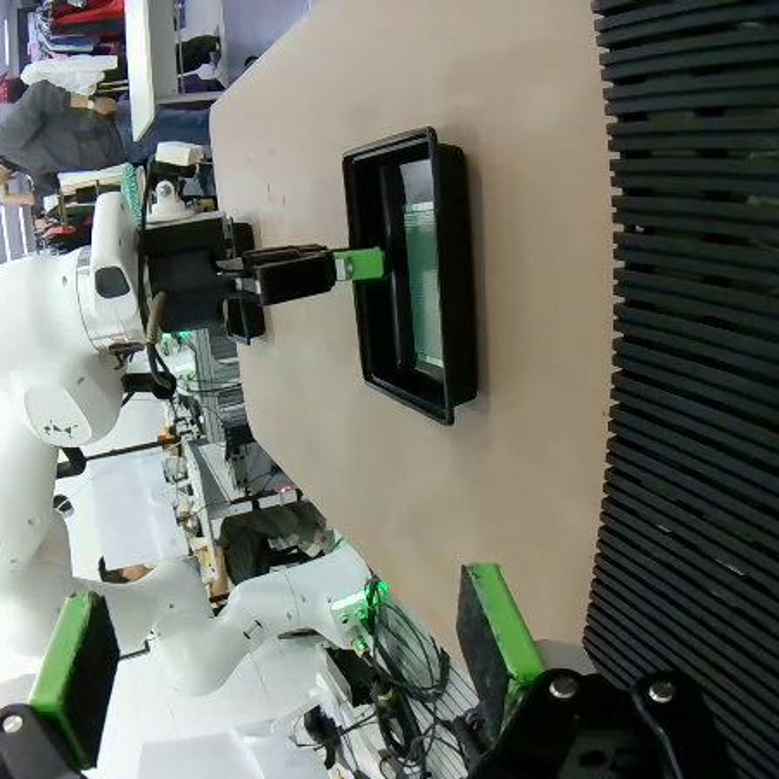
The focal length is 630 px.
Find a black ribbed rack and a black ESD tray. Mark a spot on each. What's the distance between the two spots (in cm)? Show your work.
Black ribbed rack: at (729, 582), depth ≈ 21.4 cm
Black ESD tray: at (403, 180), depth ≈ 44.2 cm
Gap across the image ≈ 27.1 cm
Depth gap = 44.2 − 21.4 = 22.8 cm
Straight-line distance = √(gap across the image² + depth gap²) = √(27.1² + 22.8²) = 35.4 cm
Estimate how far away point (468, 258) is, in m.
0.380
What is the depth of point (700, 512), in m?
0.228
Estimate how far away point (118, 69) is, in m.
3.764
